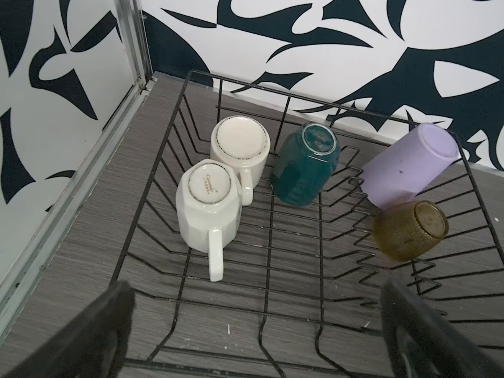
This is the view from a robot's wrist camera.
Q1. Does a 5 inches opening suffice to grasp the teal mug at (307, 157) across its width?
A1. Yes.

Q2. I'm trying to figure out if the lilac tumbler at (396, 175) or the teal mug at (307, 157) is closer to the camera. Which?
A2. The teal mug.

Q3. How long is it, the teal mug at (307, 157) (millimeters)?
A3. 126 millimeters.

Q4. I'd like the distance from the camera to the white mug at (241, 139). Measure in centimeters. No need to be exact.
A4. 34 centimeters.

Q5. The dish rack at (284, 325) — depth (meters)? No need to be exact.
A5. 0.33 meters.

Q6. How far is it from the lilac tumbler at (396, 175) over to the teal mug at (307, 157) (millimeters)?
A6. 158 millimeters.

